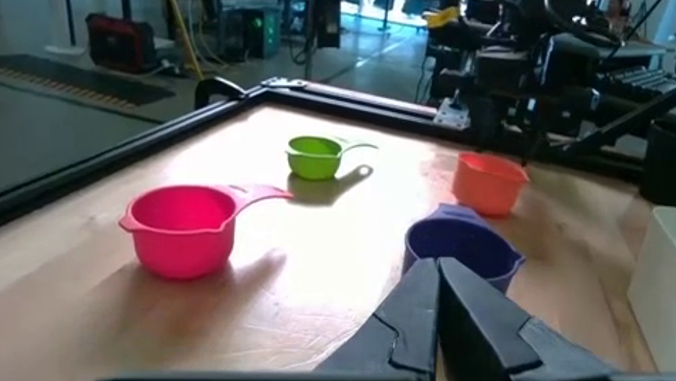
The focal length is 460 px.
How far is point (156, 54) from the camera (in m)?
4.218
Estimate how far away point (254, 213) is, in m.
0.457
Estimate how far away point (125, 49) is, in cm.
399.8
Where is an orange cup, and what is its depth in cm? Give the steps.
Location: (490, 178)
Opposite edges: (455, 177), (518, 193)
Size in pixels = sqrt((518 - 455)^2 + (193 - 177)^2) = 65 px
True size: about 7.5 cm
Depth = focal length * true size / size in pixels = 460 * 7.5 / 65 = 53.1 cm
